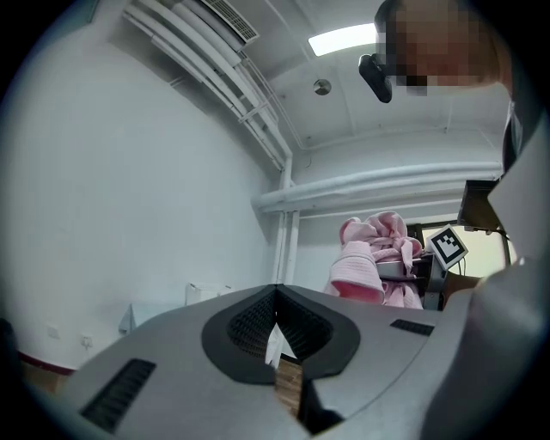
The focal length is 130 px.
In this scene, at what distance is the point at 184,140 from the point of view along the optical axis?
0.955m

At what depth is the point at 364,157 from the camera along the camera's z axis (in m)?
1.504

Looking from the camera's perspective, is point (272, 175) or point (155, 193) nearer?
point (155, 193)

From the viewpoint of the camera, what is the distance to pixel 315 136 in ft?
6.181

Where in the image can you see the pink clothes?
[357, 268]

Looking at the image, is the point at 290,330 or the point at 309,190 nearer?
the point at 290,330

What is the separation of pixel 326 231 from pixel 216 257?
1.292 m

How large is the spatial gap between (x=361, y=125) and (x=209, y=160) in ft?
7.335

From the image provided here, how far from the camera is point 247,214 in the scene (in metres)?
1.634

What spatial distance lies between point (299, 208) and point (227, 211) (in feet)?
2.784

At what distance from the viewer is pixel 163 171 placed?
0.823m

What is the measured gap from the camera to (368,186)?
3.459 ft

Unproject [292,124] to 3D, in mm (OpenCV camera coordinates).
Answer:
(252, -1444, 1656)

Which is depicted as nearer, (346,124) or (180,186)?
(180,186)

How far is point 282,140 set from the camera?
5.040 feet

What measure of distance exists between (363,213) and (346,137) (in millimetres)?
1292

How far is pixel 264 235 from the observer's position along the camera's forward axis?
1.877 metres

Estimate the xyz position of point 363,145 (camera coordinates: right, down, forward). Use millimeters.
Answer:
(1329, -1140, 1570)
